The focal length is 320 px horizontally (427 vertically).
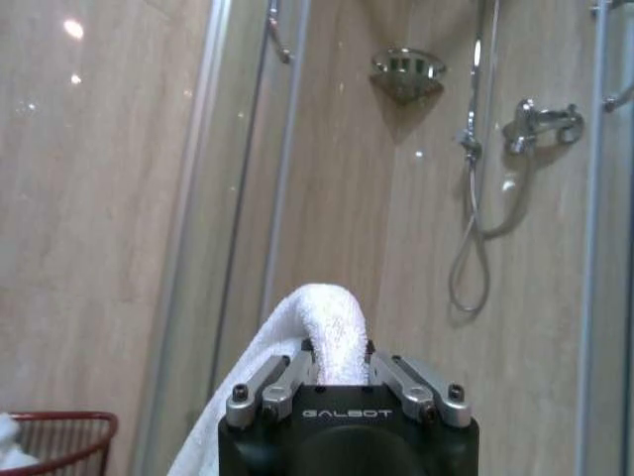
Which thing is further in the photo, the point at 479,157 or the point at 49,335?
the point at 479,157

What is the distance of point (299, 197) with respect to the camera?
1126mm

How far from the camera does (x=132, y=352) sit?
2.672 feet

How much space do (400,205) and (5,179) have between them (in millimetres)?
1250

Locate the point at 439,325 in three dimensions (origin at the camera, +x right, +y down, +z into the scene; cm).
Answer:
(43.1, 23.5, 116.3)

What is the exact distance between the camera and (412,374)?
149mm

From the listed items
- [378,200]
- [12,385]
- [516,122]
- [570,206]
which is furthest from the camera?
[378,200]

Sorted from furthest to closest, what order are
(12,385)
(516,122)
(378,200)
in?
(378,200) → (516,122) → (12,385)

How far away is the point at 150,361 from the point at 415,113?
1240mm

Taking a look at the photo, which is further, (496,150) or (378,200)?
(378,200)

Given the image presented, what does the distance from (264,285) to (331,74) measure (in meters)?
0.862

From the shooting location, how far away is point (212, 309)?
3.021ft

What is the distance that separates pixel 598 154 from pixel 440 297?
1.821 ft

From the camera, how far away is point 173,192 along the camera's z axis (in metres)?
0.878

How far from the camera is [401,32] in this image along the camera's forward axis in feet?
4.792

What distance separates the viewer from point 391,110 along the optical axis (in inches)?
56.00

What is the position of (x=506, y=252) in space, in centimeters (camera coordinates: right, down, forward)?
(59.6, 3.1, 102.3)

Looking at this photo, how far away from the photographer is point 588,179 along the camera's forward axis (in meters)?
0.873

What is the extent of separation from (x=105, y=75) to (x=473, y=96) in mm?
1195

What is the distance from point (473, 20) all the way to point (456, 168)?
1.500 feet

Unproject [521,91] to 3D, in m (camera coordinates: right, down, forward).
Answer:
(0.674, -0.371, 1.070)

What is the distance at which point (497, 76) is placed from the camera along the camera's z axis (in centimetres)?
114.8

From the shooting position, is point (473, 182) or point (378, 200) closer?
point (473, 182)
